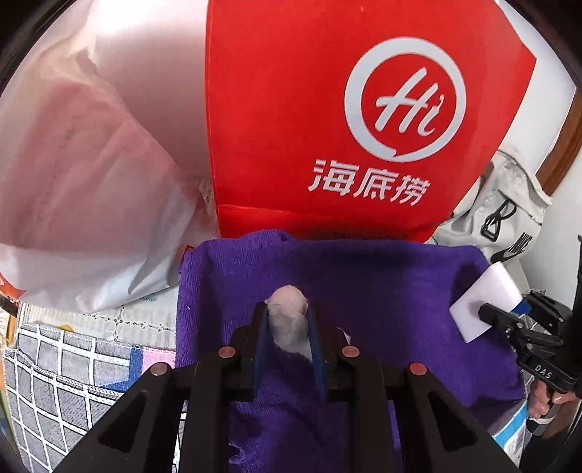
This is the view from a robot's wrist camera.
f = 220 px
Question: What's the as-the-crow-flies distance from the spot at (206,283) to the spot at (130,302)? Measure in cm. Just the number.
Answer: 8.1

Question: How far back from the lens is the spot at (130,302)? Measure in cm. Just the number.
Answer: 15.3

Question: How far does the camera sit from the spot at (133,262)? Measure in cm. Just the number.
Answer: 12.4

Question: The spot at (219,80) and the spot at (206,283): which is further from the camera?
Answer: spot at (206,283)

